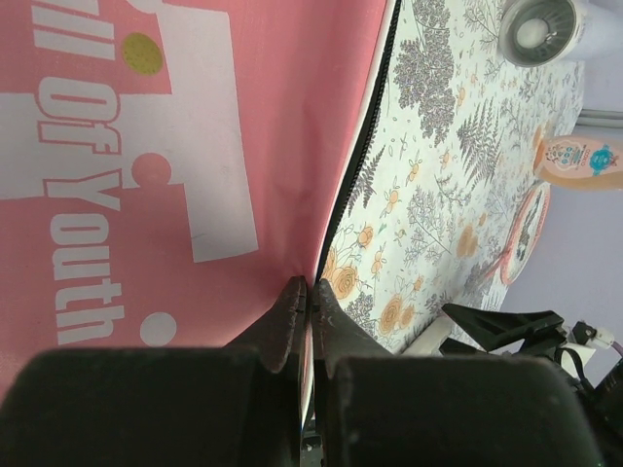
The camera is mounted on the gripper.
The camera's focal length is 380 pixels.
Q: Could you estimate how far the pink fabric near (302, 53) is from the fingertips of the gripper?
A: 9.1 centimeters
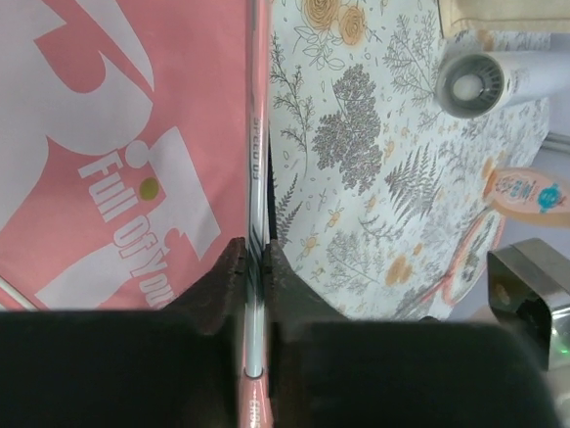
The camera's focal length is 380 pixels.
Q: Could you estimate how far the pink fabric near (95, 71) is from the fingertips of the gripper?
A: 9.5 centimeters
